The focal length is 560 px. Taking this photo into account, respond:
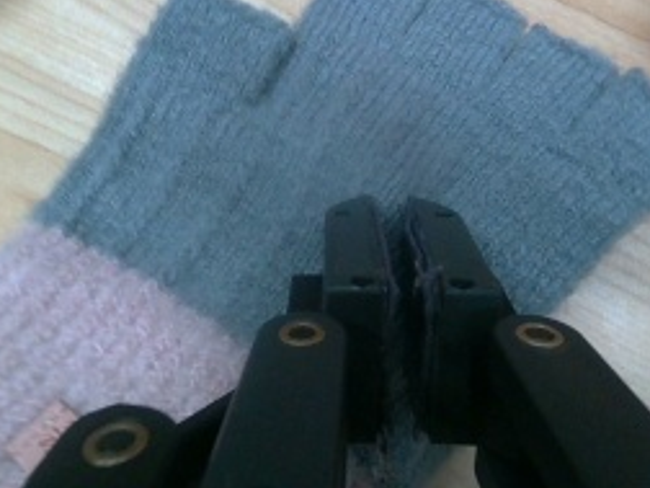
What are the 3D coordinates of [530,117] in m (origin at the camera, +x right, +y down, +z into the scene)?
(0.040, -0.025, 0.109)

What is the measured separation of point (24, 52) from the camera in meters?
0.132

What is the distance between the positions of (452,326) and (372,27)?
70mm

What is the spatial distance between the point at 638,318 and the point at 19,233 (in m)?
0.132

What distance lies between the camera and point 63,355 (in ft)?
0.306

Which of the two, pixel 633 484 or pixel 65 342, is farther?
pixel 65 342

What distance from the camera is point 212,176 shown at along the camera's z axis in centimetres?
10.1

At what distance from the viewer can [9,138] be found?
4.92 inches

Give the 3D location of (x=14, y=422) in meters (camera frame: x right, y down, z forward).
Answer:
(-0.059, 0.033, 0.107)

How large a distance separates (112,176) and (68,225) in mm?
15

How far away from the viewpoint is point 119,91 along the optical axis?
0.416ft

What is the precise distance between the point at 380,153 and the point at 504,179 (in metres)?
0.024

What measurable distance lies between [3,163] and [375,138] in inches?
3.23

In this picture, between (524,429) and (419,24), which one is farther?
(419,24)

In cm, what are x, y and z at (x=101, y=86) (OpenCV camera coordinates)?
(-5.2, -3.7, 13.0)

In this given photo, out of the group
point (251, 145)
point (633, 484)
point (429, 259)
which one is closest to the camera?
point (633, 484)

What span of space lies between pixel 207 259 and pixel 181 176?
0.016 meters

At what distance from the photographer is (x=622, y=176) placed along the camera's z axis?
10.5 cm

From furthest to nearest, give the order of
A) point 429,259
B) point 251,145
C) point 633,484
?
1. point 251,145
2. point 429,259
3. point 633,484

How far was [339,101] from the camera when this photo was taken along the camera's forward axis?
109 mm

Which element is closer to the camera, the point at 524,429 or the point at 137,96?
the point at 524,429

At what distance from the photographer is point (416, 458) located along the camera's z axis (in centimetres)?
8.9

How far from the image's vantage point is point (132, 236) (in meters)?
0.099
